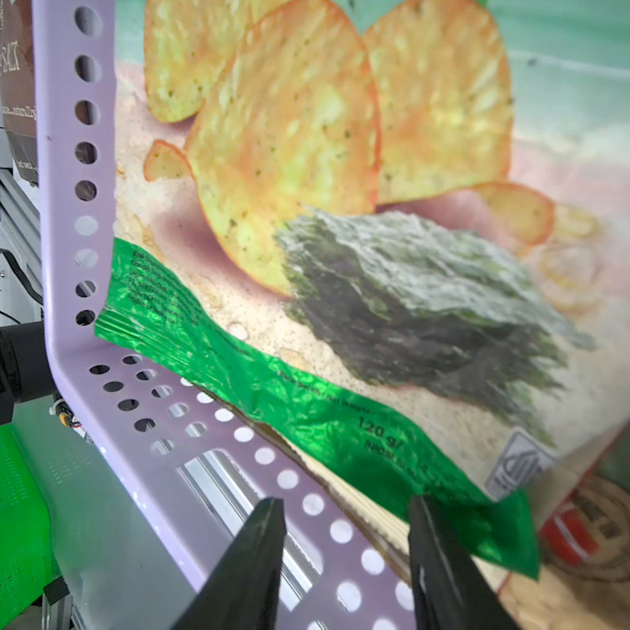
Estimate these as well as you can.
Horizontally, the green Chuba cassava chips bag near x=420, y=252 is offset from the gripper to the right.
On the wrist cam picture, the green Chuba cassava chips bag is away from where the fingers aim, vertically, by 6.4 centimeters up.
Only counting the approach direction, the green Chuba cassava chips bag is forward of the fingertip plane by 1.5 centimeters.
